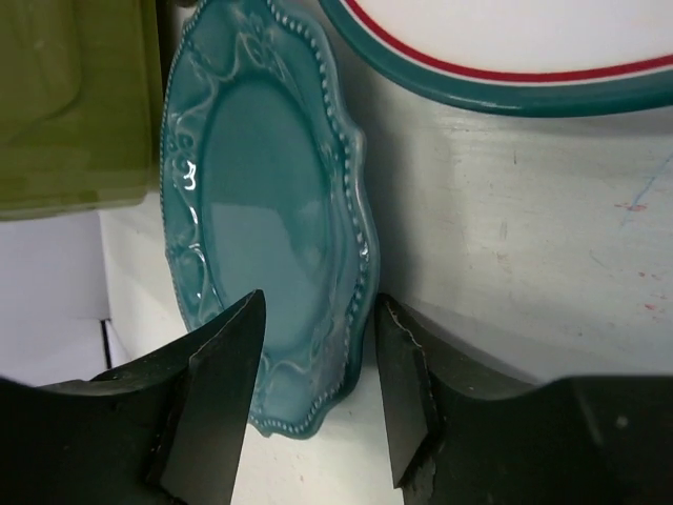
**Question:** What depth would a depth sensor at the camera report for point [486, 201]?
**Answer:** 0.113 m.

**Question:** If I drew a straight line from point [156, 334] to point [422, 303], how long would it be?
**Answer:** 0.388 m.

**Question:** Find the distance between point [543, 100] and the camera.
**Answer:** 0.076 m.

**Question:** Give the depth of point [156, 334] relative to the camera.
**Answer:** 0.445 m.

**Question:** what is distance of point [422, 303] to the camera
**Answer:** 0.136 m.

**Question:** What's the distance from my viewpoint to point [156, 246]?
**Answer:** 0.397 m.

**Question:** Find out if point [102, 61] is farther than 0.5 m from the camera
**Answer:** No.

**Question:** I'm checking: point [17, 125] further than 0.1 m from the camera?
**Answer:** Yes.

